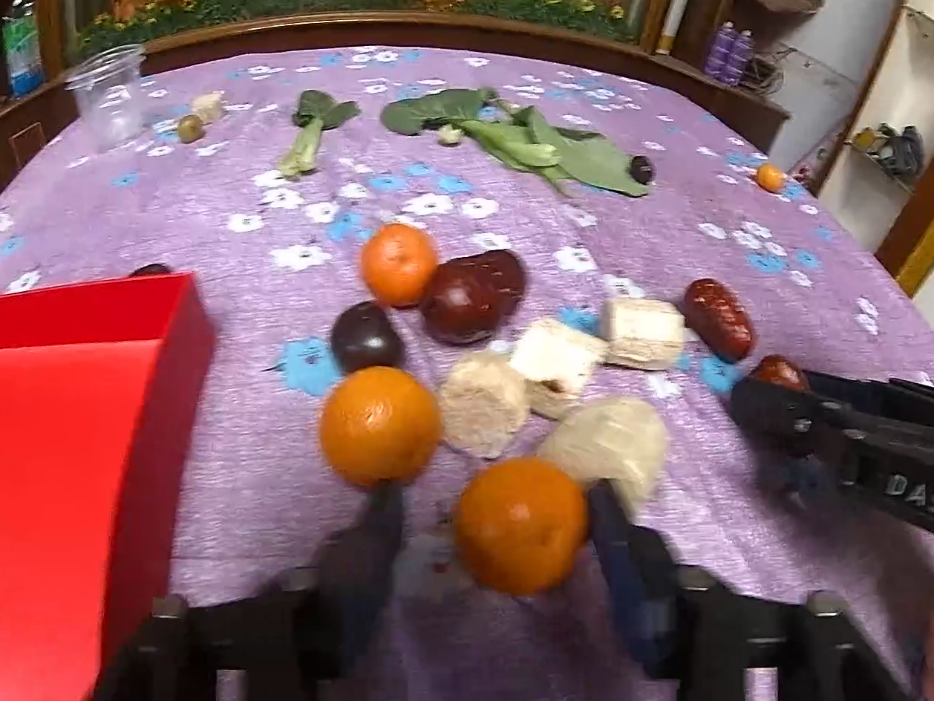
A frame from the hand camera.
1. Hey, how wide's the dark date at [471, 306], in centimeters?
3.0 cm
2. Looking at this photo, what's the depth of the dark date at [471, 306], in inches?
6.3 in
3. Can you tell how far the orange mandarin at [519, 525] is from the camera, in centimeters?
10.3 cm
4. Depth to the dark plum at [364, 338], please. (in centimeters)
15.0 cm
